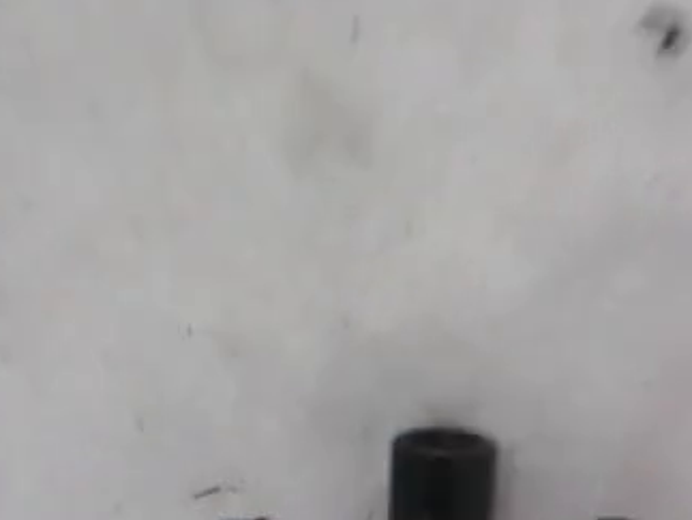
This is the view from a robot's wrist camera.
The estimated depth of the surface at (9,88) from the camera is 0.210m.
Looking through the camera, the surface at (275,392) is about 0.212m away.
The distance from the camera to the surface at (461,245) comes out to 0.209m.
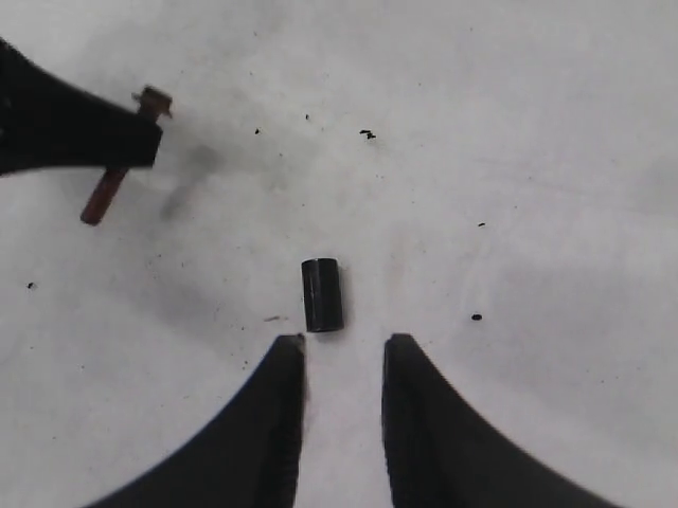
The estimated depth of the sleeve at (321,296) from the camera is 0.247m.
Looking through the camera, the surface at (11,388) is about 0.280m away.
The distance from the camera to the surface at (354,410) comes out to 0.245m.
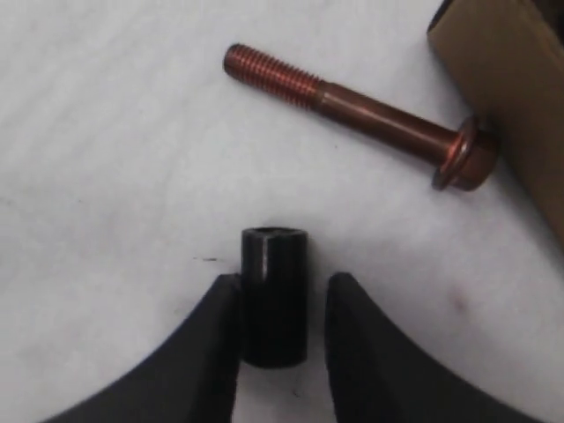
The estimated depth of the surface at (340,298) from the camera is 0.102m.
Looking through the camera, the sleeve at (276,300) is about 0.103m away.
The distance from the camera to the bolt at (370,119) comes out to 0.108m.
